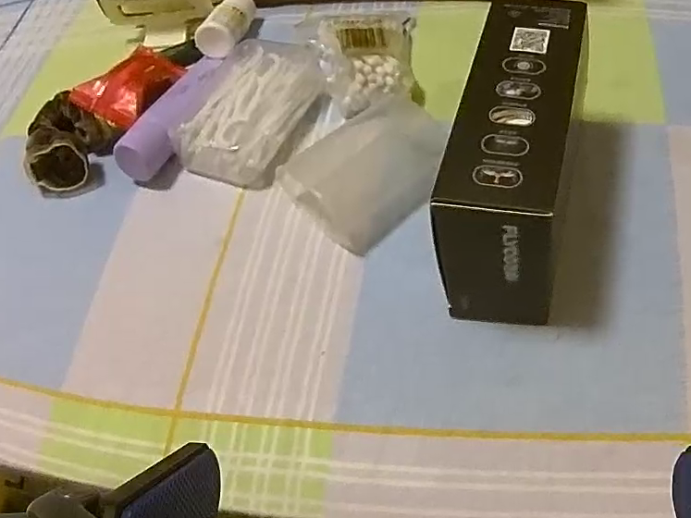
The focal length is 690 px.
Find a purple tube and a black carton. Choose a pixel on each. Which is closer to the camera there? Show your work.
Purple tube: pixel (142, 152), depth ~ 34.3 cm
Black carton: pixel (507, 160), depth ~ 24.5 cm
Compare the depths: 24.5 < 34.3
Closer: black carton
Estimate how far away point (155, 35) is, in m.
0.436
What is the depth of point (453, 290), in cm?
28.6
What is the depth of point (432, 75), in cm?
38.9
